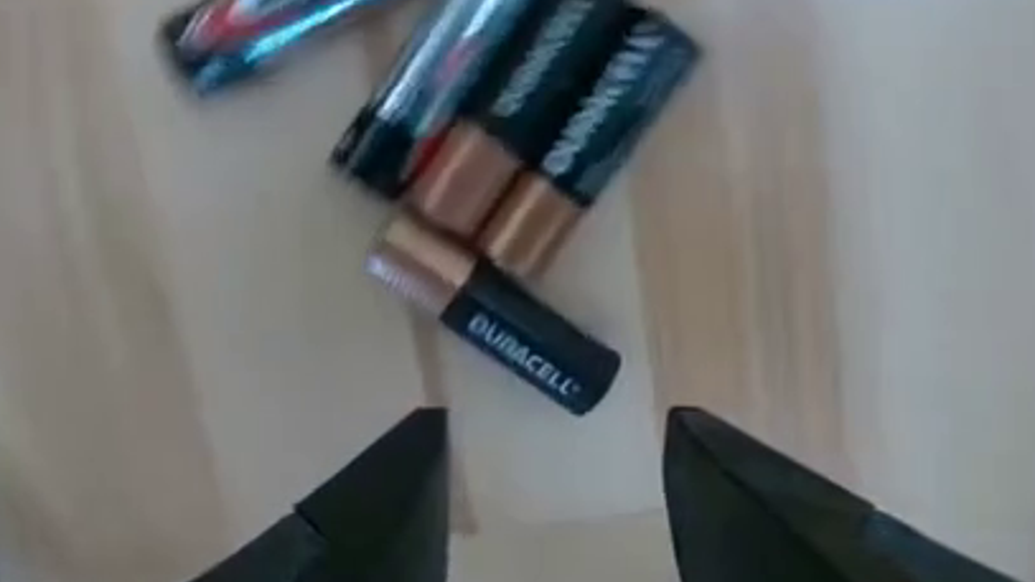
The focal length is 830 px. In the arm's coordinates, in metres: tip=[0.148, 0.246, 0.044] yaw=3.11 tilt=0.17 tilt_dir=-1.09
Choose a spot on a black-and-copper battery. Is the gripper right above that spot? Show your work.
Black-and-copper battery: pixel (525, 354)
Going straight down, the gripper lands at: (550, 368)
Gap right in the picture ~ -0.004 m
Gap up in the picture ~ 0.003 m
Picture right, in the arm's axes = (cos(yaw), sin(yaw)) = (cos(3.11), sin(3.11)) = (-1.000, 0.032)
Picture up, in the arm's axes = (-sin(yaw), cos(yaw)) = (-0.032, -1.000)
Move = gap right * picture right + gap up * picture up = -0.004 * (-1.000, 0.032) + 0.003 * (-0.032, -1.000) = (0.004, -0.003) m
Target = tip + move = (0.148, 0.246) + (0.004, -0.003) = (0.152, 0.243) m
Distance to move = sqrt(0.004**2 + (-0.003)**2) = 0.005 m
Lined up (within 0.02 m)? 0.005 < 0.02, so yes
